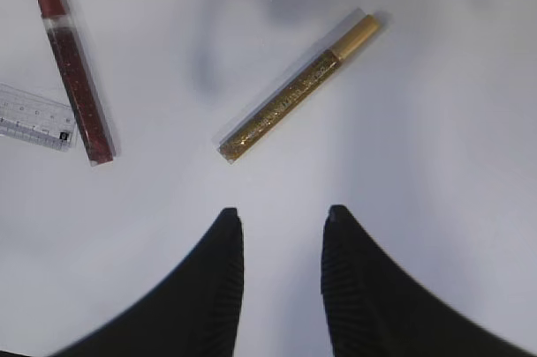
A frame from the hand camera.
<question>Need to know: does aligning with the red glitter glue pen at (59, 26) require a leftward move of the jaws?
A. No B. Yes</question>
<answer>B</answer>
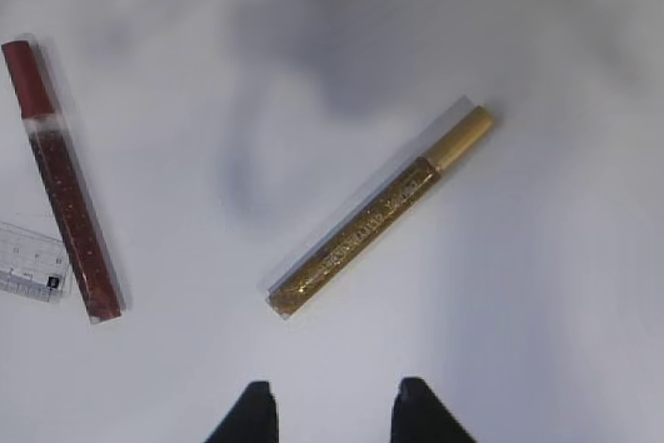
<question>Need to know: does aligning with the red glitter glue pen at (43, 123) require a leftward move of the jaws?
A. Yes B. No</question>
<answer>A</answer>
